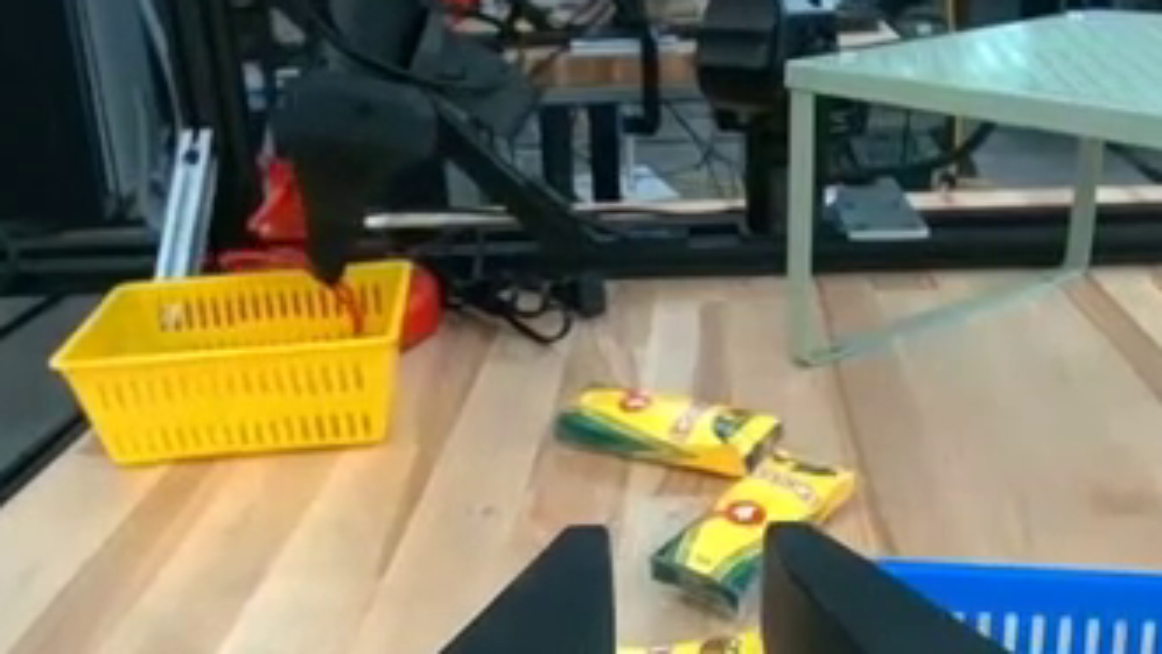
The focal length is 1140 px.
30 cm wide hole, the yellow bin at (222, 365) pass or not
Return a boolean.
true
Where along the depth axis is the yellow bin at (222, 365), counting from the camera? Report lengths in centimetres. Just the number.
50.0
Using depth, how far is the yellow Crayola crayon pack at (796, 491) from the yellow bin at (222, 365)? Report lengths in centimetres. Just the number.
25.6
